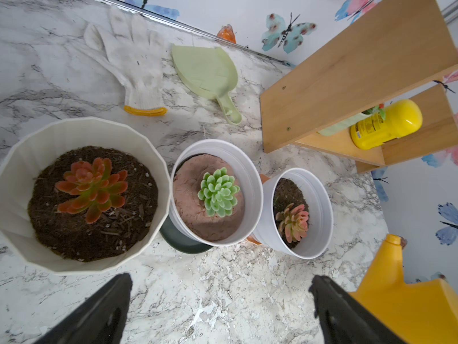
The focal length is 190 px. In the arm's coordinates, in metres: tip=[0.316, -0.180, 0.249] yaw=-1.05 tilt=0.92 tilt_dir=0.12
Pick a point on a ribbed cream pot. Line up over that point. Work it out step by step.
Ribbed cream pot: at (11, 191)
Spot straight below the gripper: (151, 262)
Offset right in the image ≈ -0.138 m
Offset up in the image ≈ 0.062 m
Image right, in the arm's axes = (cos(yaw), sin(yaw)) = (cos(-1.05), sin(-1.05)) = (0.498, -0.867)
Image up, in the arm's axes = (-sin(yaw), cos(yaw)) = (0.867, 0.498)
Move = offset right * image right + offset up * image up = -0.138 * (0.498, -0.867) + 0.062 * (0.867, 0.498) = (-0.015, 0.151) m
New position = tip + move = (0.316, -0.180) + (-0.015, 0.151) = (0.301, -0.029) m
Length of the move = sqrt((-0.015)^2 + 0.151^2) = 0.152 m
Lined up already (within 0.02 m)? 0.152 >= 0.02, so no
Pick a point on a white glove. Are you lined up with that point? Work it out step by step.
White glove: at (134, 62)
Spot straight below the gripper: (151, 262)
Offset right in the image ≈ -0.069 m
Offset up in the image ≈ 0.321 m
Image right, in the arm's axes = (cos(yaw), sin(yaw)) = (cos(-1.05), sin(-1.05)) = (0.498, -0.867)
Image up, in the arm's axes = (-sin(yaw), cos(yaw)) = (0.867, 0.498)
Move = offset right * image right + offset up * image up = -0.069 * (0.498, -0.867) + 0.321 * (0.867, 0.498) = (0.244, 0.220) m
New position = tip + move = (0.316, -0.180) + (0.244, 0.220) = (0.560, 0.040) m
Length of the move = sqrt(0.244^2 + 0.220^2) = 0.329 m
Lined up (within 0.02 m)? 0.329 >= 0.02, so no
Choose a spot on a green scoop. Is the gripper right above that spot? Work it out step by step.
Green scoop: at (205, 74)
Spot straight below the gripper: (151, 262)
Offset right in the image ≈ 0.071 m
Offset up in the image ≈ 0.358 m
Image right, in the arm's axes = (cos(yaw), sin(yaw)) = (cos(-1.05), sin(-1.05)) = (0.498, -0.867)
Image up, in the arm's axes = (-sin(yaw), cos(yaw)) = (0.867, 0.498)
Move = offset right * image right + offset up * image up = 0.071 * (0.498, -0.867) + 0.358 * (0.867, 0.498) = (0.346, 0.117) m
New position = tip + move = (0.316, -0.180) + (0.346, 0.117) = (0.662, -0.063) m
Length of the move = sqrt(0.346^2 + 0.117^2) = 0.365 m
Lined up (within 0.02 m)? 0.365 >= 0.02, so no
